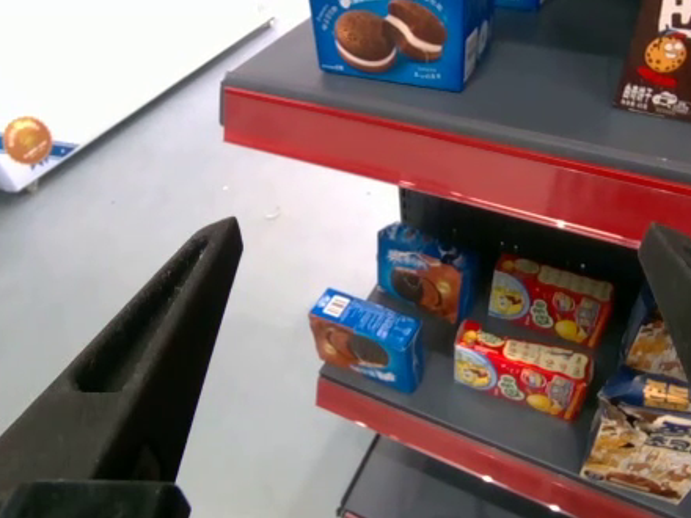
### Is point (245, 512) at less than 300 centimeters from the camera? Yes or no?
Yes.

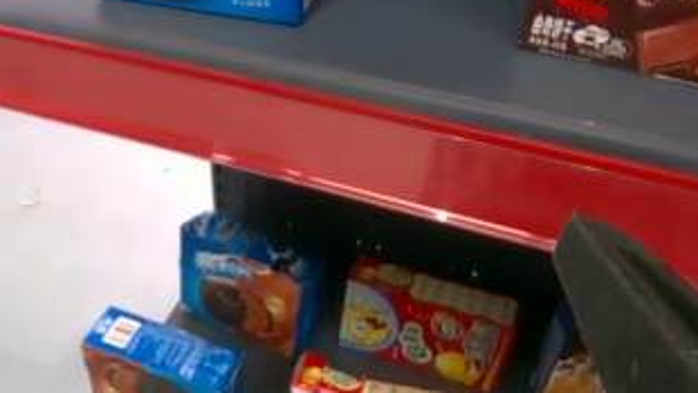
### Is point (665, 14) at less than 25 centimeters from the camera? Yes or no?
No.

